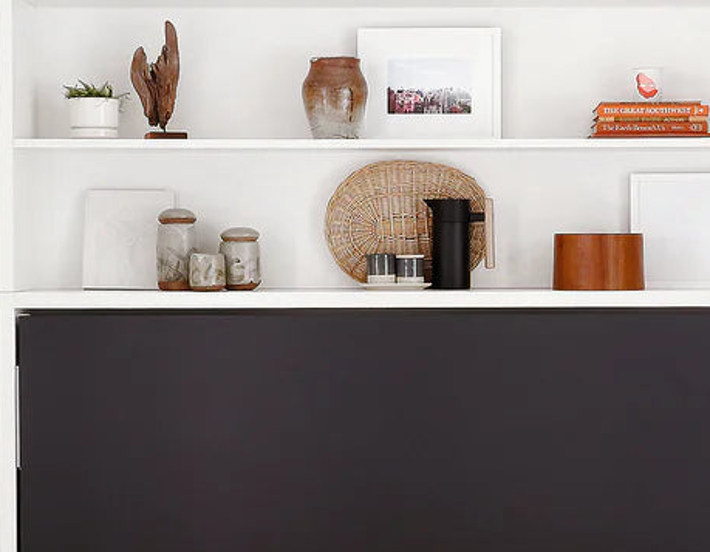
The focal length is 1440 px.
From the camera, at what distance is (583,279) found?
3585mm

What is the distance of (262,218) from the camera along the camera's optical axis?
3.91 meters

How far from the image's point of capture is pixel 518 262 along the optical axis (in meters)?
3.89

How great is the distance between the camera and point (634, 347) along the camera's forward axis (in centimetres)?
352

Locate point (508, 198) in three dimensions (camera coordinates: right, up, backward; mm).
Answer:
(414, 209, -3884)

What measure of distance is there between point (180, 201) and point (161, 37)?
0.45m

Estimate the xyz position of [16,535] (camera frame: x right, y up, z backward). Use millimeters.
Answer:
(-834, -641, -3612)

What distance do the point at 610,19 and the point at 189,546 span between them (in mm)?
1766

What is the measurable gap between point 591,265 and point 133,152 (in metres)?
1.26

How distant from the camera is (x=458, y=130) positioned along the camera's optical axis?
12.5 feet

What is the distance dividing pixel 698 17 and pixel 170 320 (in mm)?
1617

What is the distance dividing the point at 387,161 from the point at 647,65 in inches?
29.4

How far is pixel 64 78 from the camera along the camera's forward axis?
155 inches

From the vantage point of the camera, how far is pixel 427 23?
3873mm

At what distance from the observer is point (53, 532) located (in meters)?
3.60

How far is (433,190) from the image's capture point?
384 centimetres

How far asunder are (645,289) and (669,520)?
0.60 m

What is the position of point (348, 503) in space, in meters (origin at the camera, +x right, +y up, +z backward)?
(-0.01, -0.56, -3.56)
